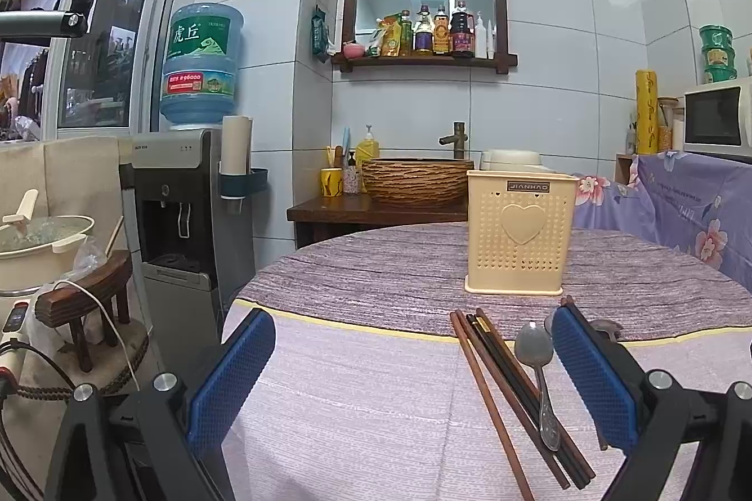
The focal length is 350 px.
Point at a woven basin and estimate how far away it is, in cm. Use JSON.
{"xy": [423, 183], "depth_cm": 102.6}
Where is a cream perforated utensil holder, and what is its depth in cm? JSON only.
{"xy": [520, 215], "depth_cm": 40.9}
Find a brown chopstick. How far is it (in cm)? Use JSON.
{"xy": [457, 320], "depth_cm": 35.7}
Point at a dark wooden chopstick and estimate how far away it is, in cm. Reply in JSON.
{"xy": [576, 465], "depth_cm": 15.3}
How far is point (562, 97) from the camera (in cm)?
135.3
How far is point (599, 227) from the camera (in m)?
0.915
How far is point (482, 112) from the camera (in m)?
1.392
